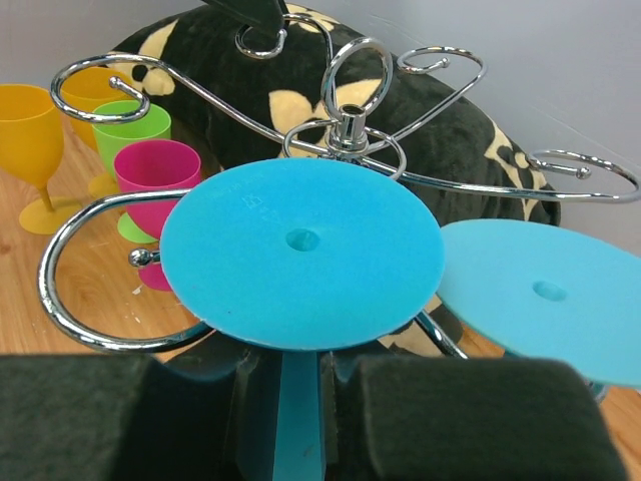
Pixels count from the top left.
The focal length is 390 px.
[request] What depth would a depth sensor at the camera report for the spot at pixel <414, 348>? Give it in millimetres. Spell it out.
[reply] Four hundred two millimetres.
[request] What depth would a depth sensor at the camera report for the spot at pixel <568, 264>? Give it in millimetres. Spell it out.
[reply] One hundred twenty-one millimetres.
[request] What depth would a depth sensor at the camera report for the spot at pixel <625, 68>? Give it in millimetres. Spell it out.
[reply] Four hundred thirty-two millimetres.
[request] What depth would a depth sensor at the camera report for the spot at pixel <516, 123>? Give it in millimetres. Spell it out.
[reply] Five hundred forty-three millimetres.
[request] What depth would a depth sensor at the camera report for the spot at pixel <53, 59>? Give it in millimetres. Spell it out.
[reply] Seven hundred twenty-three millimetres.
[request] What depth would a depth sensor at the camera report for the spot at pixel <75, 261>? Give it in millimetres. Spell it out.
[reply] Four hundred eighty-four millimetres.
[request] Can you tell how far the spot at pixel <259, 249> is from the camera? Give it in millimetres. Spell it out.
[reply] One hundred one millimetres.
